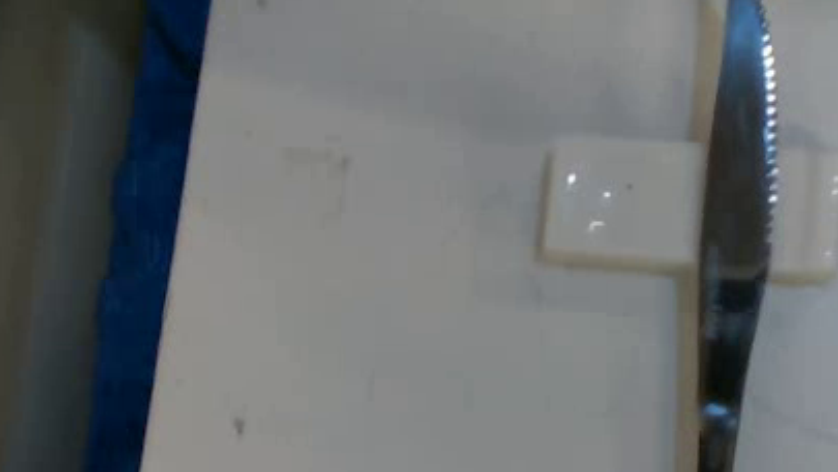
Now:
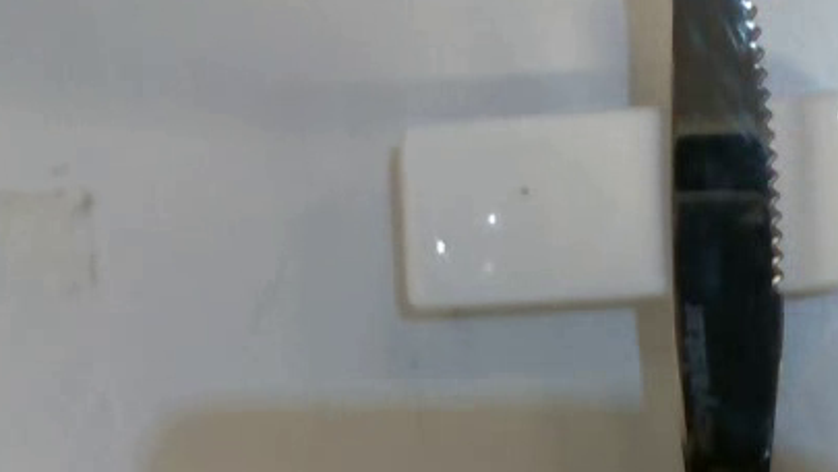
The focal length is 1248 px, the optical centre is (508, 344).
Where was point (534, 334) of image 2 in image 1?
[620, 286]
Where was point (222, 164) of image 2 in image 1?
[435, 148]
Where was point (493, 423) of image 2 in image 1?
[583, 341]
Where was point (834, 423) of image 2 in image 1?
[811, 372]
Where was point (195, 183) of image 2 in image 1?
[416, 158]
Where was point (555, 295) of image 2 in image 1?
[637, 254]
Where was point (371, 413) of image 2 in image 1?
[504, 322]
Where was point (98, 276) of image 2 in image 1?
[343, 209]
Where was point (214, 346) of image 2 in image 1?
[409, 265]
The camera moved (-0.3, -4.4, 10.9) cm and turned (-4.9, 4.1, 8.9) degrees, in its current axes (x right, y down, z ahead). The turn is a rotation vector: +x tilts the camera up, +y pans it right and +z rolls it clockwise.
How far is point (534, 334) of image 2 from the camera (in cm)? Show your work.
In image 1: (620, 286)
Lens distortion: small
With the camera's turn undone = (620, 286) rotated by (4.9, -4.1, -8.9) degrees = (513, 169)
Disparity in y = 169 - 334 = -165 px
Pixels from centre = 169 - 344 = -175 px
Depth = (focal length × move down - pixels from centre × move ahead) / disparity = (1248 × (-4.4) - (-175) × 10.9) / (-165) = (-5491.2 - (-1907.5)) / (-165) = -3583.7 / (-165) = 21.7 cm
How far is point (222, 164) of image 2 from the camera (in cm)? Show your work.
In image 1: (435, 148)
Lens distortion: small
With the camera's turn undone = (435, 148) rotated by (4.9, -4.1, -8.9) degrees = (304, 56)
Disparity in y = 56 - 164 = -108 px
Pixels from centre = 56 - 344 = -288 px
Depth = (focal length × move down - pixels from centre × move ahead) / disparity = (1248 × (-4.4) - (-288) × 10.9) / (-108) = (-5491.2 - (-3139.2)) / (-108) = -2352 / (-108) = 21.8 cm
